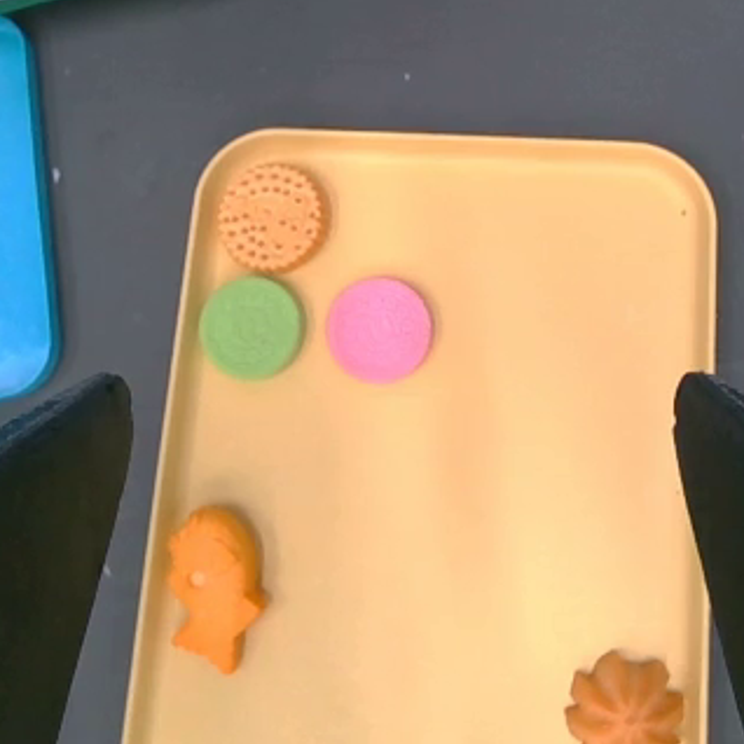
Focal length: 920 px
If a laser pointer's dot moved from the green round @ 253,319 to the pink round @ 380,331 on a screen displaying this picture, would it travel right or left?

Right.

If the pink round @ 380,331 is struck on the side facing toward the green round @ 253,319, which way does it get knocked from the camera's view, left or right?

Right.

